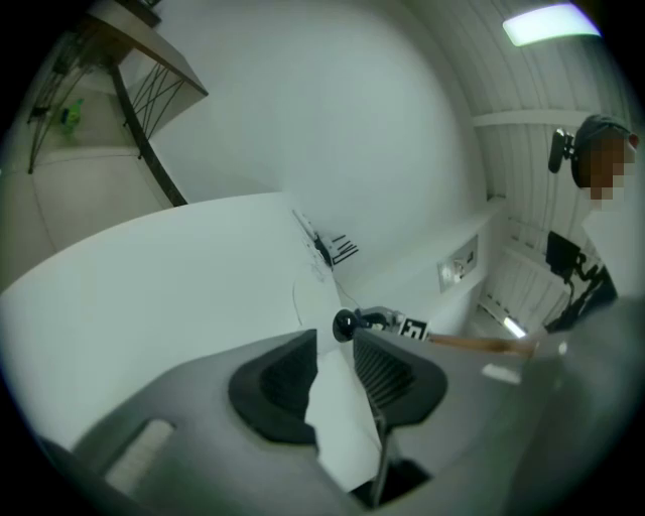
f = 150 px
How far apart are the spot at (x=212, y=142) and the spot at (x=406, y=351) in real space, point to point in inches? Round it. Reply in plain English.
A string stretched from the spot at (x=212, y=142) to the spot at (x=406, y=351) would measure 54 inches.
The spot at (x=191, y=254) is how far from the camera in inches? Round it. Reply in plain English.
The spot at (x=191, y=254) is at a depth of 6 inches.
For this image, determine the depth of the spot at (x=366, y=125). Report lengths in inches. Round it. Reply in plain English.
The spot at (x=366, y=125) appears at a camera distance of 34 inches.
